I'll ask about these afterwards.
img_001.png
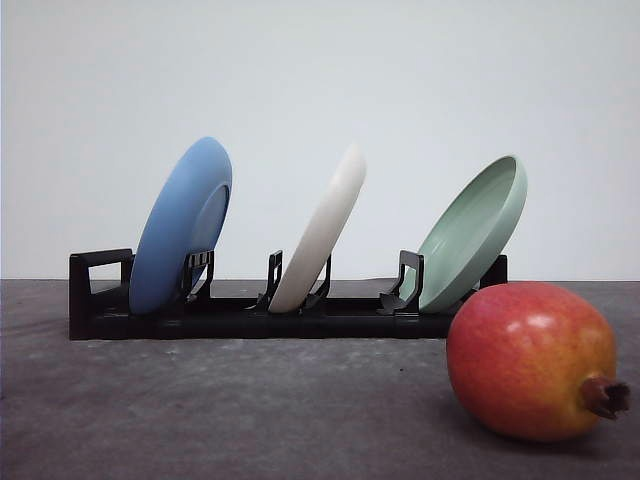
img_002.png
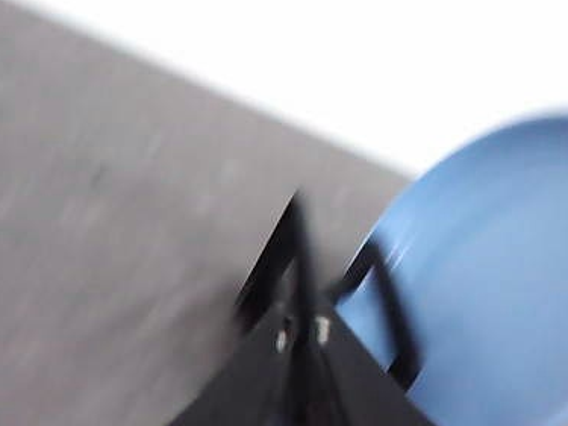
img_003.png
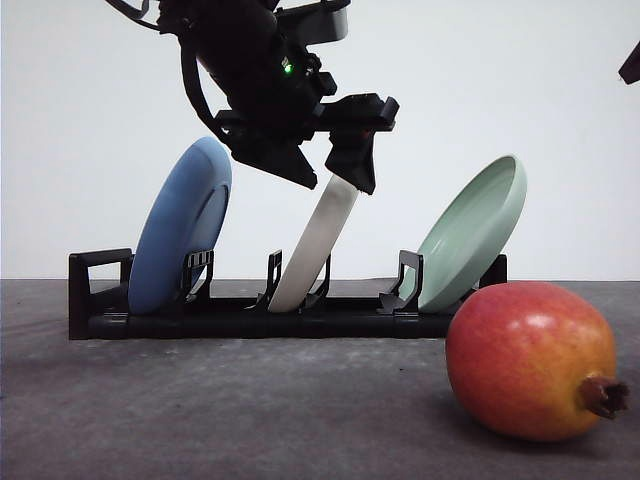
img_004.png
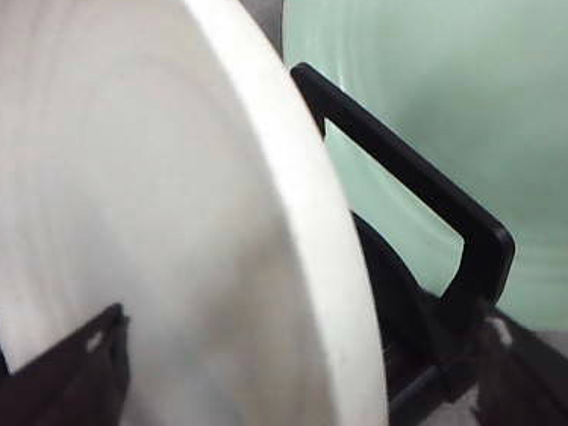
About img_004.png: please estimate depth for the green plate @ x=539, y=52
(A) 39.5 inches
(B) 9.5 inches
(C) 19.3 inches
(B) 9.5 inches

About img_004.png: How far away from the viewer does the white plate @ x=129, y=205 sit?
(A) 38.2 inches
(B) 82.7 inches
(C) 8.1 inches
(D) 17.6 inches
(C) 8.1 inches

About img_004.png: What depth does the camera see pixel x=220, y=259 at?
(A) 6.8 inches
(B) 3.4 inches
(A) 6.8 inches

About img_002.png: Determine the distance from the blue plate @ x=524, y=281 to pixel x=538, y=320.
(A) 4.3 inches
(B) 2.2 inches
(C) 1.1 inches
(C) 1.1 inches

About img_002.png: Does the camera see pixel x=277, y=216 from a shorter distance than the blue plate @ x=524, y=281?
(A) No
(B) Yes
(A) No

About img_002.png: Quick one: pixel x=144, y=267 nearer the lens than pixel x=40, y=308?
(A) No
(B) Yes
(A) No

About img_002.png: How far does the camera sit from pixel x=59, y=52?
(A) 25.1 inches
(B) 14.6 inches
(A) 25.1 inches

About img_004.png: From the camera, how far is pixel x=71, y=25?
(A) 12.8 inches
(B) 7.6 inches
(B) 7.6 inches

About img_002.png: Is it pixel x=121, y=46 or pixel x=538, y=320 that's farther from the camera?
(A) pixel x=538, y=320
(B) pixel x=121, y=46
(B) pixel x=121, y=46

